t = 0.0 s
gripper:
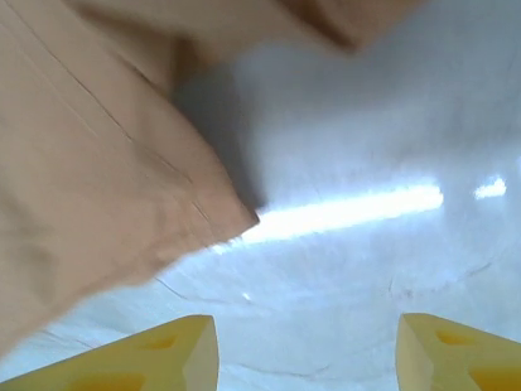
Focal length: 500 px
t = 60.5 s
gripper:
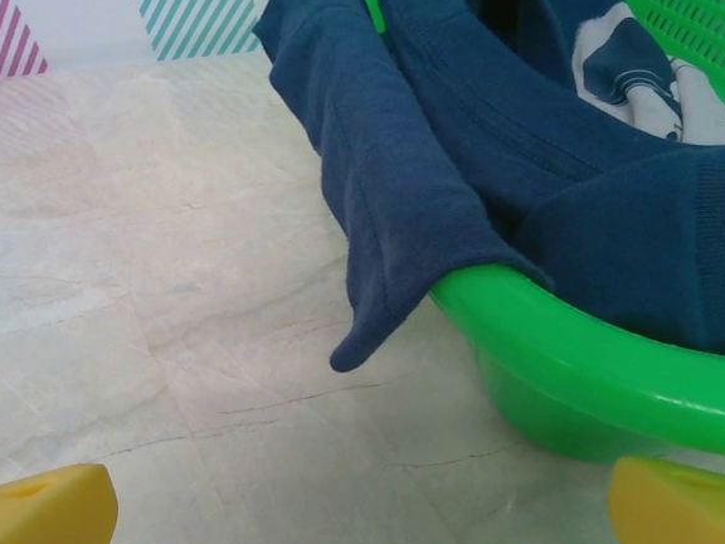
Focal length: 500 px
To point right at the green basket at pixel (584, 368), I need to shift 3.5 cm to the right and 2.9 cm up.
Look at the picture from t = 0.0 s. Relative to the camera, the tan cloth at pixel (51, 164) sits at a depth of 11.9 cm.
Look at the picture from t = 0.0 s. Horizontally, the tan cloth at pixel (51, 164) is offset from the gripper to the left.
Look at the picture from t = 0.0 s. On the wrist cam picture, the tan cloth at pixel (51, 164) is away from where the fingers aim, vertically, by 1.7 cm up.
